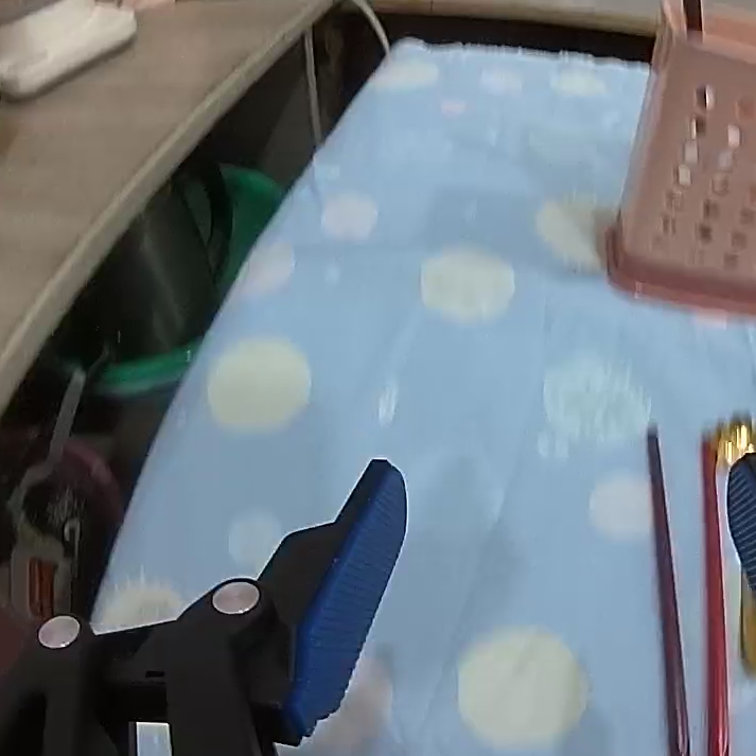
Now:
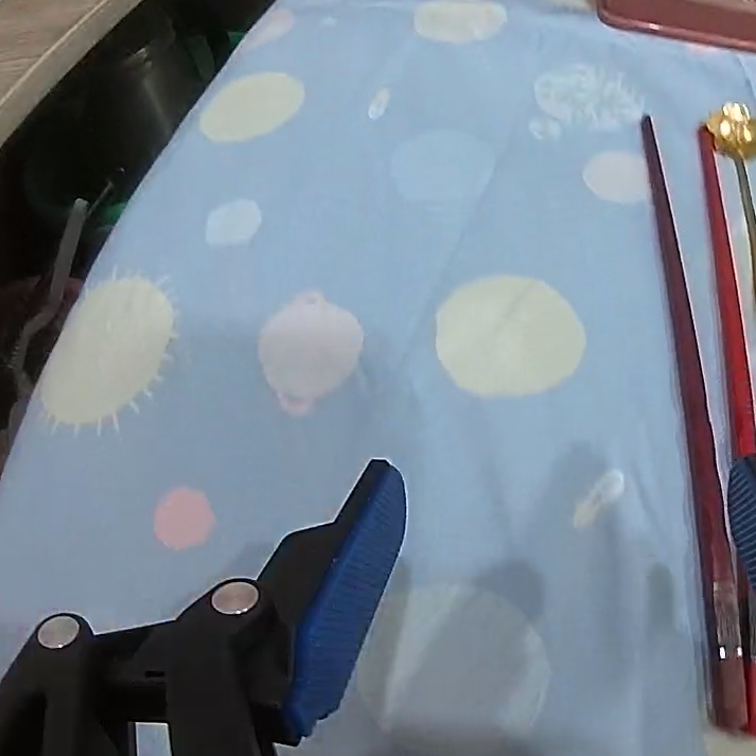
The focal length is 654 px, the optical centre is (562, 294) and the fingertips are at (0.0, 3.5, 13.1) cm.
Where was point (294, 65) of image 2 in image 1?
[298, 331]
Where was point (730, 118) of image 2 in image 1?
[735, 439]
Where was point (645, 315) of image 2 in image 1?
[641, 658]
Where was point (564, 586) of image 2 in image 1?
out of view
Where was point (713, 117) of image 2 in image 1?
[718, 434]
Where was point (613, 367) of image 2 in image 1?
[611, 711]
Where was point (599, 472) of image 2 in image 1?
out of view
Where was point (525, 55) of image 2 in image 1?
[533, 340]
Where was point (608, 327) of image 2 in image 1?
[607, 671]
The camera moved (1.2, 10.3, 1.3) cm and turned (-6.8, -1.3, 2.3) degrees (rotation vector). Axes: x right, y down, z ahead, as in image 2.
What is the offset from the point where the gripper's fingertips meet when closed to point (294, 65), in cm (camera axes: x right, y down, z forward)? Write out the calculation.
In image 1: (298, 331)
Lens distortion: too large to triangulate
Depth: about 29.5 cm
Right of the camera: about -13.5 cm
Down from the camera: about -11.6 cm
Offset = (right, down, depth) - fingertips = (-13.5, -11.6, 29.5) - (0.0, 3.5, 13.1) = (-13.5, -15.1, 16.4) cm
Between the fingers? no
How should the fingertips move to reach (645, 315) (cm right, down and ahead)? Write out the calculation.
In image 1: (641, 658)
Lens distortion: too large to triangulate
Depth: about 21.4 cm
Right of the camera = (x - centre x) * depth / focal length = (645 - 562) * 21.4 / 654 = 2.7 cm
Down from the camera = (y - centre y) * depth / focal length = (315 - 294) * 21.4 / 654 = 0.7 cm
Offset = (right, down, depth) - fingertips = (2.7, 0.7, 21.4) - (0.0, 3.5, 13.1) = (2.7, -2.8, 8.3) cm
Between the fingers? no
